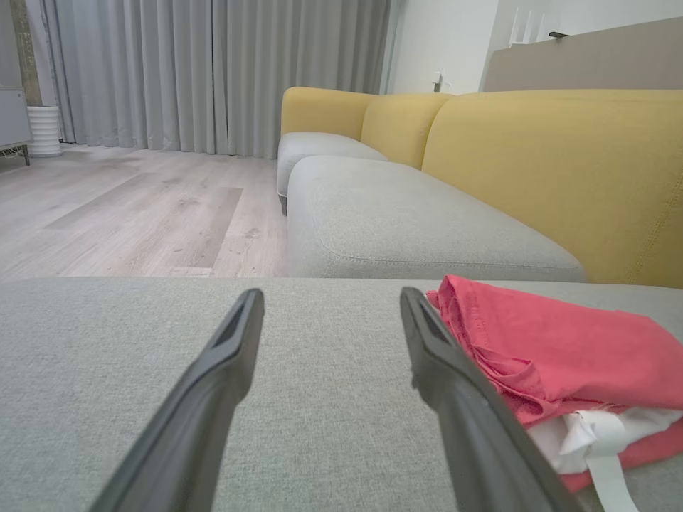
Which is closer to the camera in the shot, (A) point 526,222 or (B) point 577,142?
(B) point 577,142

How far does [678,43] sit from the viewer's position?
2.866 ft

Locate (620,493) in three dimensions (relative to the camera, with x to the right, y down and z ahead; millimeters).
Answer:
(153, 131, 181)

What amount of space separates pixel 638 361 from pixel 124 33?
12.837ft

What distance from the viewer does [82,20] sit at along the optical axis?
9.212 feet

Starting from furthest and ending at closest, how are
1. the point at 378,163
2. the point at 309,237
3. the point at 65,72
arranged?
the point at 65,72 → the point at 378,163 → the point at 309,237

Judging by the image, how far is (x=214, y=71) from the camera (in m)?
3.134

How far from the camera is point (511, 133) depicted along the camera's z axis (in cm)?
103.9

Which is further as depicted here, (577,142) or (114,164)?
(114,164)

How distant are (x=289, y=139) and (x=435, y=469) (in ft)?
7.316

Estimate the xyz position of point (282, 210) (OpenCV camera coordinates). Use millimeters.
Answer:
(-321, -243, 1872)

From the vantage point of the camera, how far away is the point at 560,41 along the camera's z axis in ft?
4.170

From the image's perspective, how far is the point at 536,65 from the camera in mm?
1392

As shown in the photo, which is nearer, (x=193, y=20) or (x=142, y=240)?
(x=142, y=240)

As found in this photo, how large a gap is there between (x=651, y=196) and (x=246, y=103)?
129.84 inches

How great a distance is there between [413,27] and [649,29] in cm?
201.2

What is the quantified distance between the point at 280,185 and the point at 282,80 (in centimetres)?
195.0

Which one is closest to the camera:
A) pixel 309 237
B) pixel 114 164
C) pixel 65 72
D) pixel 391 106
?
pixel 309 237

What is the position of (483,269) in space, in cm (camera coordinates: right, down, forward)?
(25.2, 2.5, 62.4)

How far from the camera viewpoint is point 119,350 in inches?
9.90

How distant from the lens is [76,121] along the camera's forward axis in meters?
3.059

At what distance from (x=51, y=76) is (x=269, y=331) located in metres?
3.958

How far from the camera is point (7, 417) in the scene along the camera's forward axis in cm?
18.8
